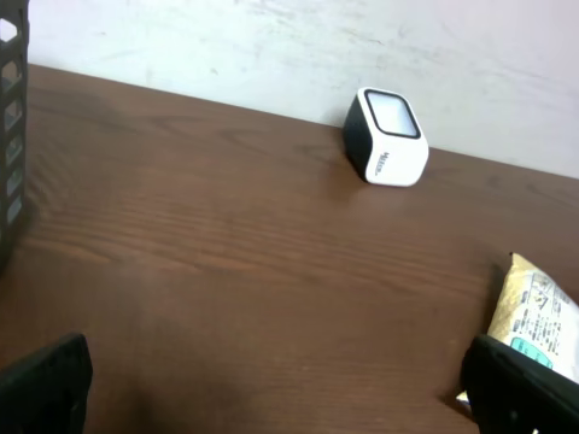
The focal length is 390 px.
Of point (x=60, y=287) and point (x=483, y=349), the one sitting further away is point (x=60, y=287).
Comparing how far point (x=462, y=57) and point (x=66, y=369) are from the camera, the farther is point (x=462, y=57).
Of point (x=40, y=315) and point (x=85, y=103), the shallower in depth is point (x=40, y=315).
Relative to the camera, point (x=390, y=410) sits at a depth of 27.1 cm.
